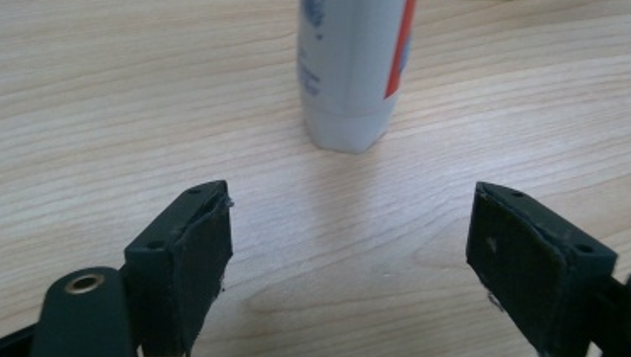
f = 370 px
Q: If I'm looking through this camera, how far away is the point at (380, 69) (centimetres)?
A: Estimated at 11.2 centimetres.
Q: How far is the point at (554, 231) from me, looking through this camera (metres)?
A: It's about 0.072 metres away.
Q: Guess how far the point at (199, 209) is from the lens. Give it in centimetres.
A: It's roughly 8.1 centimetres from the lens.
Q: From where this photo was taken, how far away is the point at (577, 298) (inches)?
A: Roughly 2.6 inches.
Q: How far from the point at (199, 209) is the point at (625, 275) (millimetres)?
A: approx 144 millimetres
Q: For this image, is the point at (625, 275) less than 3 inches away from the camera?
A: no
